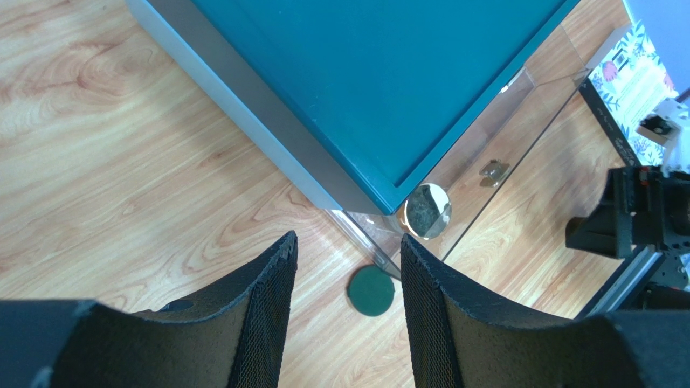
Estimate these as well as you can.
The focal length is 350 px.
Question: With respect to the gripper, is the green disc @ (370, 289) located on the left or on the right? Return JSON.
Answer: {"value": "right"}

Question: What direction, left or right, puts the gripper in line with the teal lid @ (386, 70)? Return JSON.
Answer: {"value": "right"}

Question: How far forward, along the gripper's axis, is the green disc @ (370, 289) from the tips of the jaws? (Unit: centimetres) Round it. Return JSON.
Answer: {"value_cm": 8}

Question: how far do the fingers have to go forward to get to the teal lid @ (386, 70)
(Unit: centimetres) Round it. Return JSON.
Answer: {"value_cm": 11}

